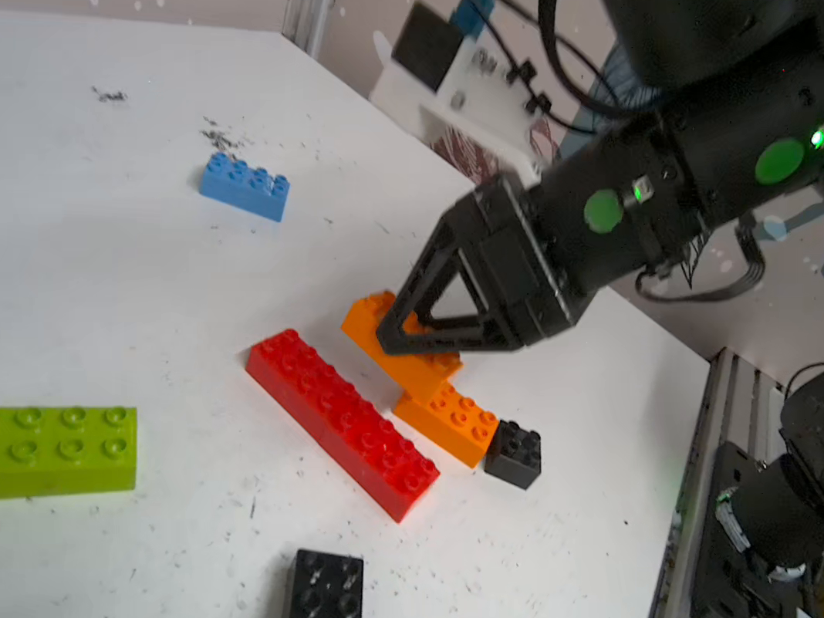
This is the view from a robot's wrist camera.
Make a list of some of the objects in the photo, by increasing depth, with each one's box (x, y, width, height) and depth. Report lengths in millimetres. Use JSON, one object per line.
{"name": "red toy brick", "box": [247, 329, 192, 193], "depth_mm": 284}
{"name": "black toy brick", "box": [484, 420, 57, 69], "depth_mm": 334}
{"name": "blue toy brick", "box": [201, 151, 89, 70], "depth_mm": 405}

